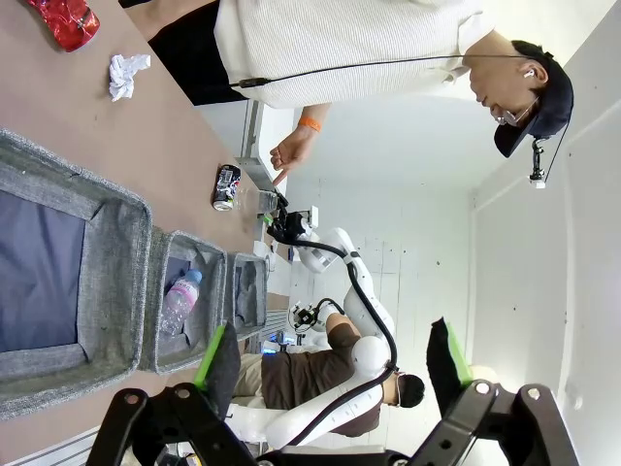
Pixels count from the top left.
(1) Am I right that the point at 408,442 is closer to the camera than the point at 536,355, or not?
Solution: No
(2) From the camera, how far is the point at 175,228? Answer in centimetres.
Solution: Roughly 65.7cm
(3) Distance, the point at 536,355 to the point at 408,442? Answer in centimetres.
Solution: Roughly 190.0cm
(4) Length of the straight line joining the point at 211,147 and the point at 175,228? Answer in centimetres.
Solution: Roughly 24.2cm
(5) Is the point at 211,147 out past 38cm from the camera?
Solution: Yes
(6) Which is nearer to the camera, would you say: the point at 189,217 or the point at 20,355?
Solution: The point at 20,355
(7) Kindly provide the distance between the point at 438,173 and the point at 189,217. Answer in centimetres.
Solution: Roughly 327.4cm
(8) If I'm looking through this camera, how far away is the point at 438,173? Answer in centimetres.
Solution: Roughly 351.9cm
